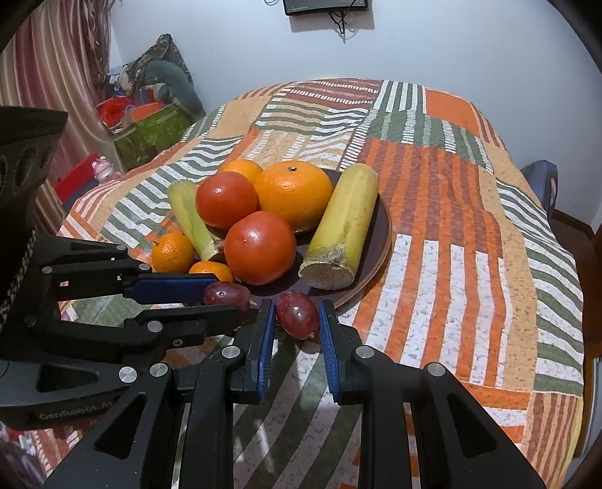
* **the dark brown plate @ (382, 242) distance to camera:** 16.2 centimetres
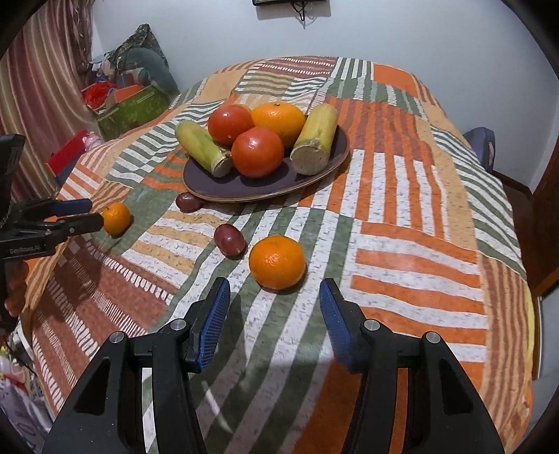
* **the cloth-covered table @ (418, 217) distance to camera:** 15.2 centimetres
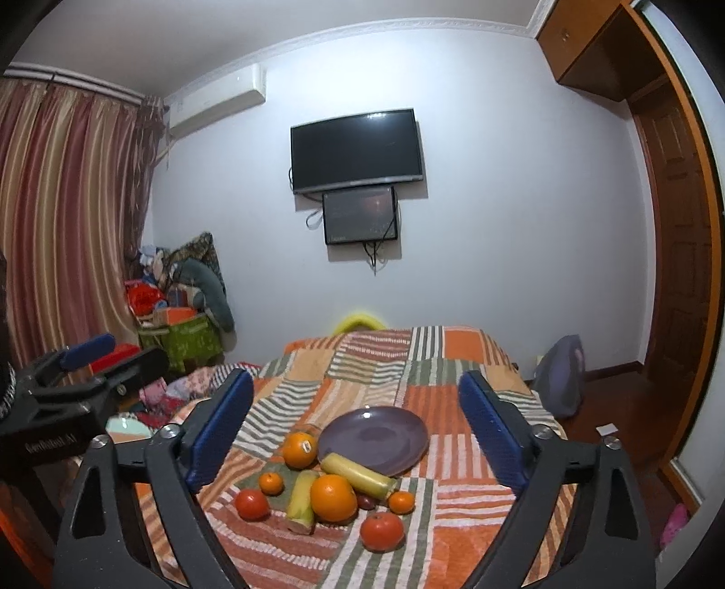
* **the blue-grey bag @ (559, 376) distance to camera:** 116.1 centimetres
